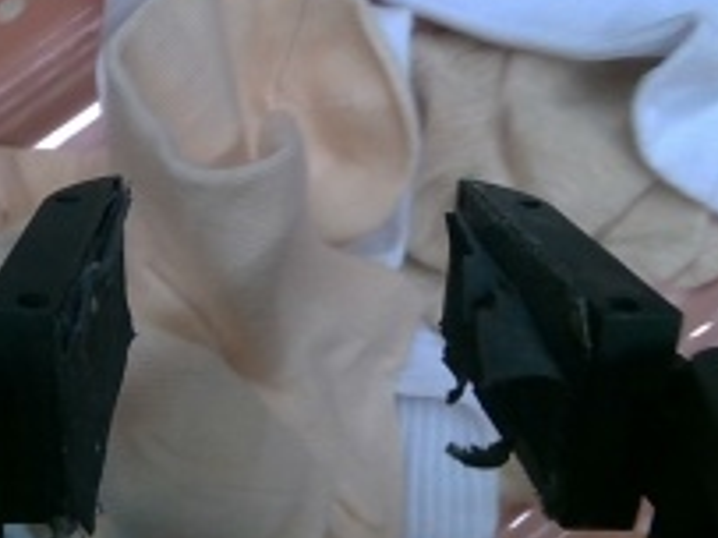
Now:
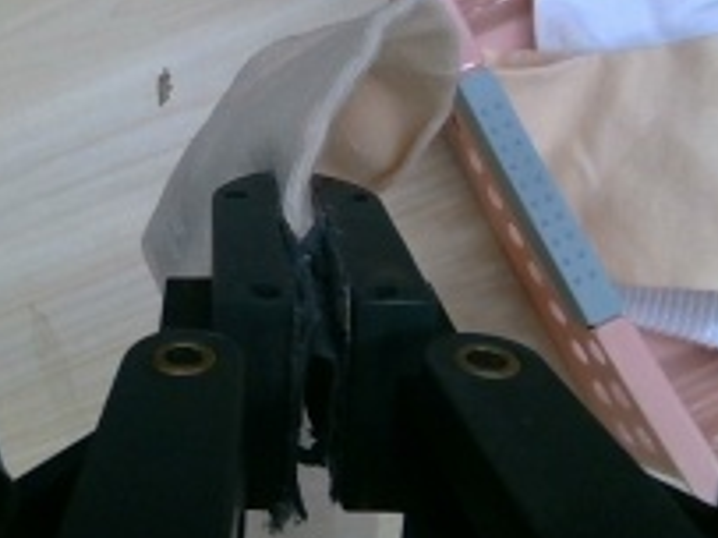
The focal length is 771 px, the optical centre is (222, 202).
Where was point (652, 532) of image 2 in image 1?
on the gripper
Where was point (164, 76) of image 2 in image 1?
out of view
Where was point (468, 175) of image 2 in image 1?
hidden
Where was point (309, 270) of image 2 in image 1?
moved
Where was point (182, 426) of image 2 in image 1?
on the gripper
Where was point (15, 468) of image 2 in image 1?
out of view
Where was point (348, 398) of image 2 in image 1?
on the gripper
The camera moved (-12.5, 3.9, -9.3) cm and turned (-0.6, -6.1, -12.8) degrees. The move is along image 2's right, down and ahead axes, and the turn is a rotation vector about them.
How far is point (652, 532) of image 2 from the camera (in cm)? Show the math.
Match in image 1: it moves with the camera, so can't triangulate
Depth by eye ≈ 5.2 cm
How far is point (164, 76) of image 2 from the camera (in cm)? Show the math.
Match in image 1: out of view, so can't triangulate
Depth by eye ≈ 31.8 cm
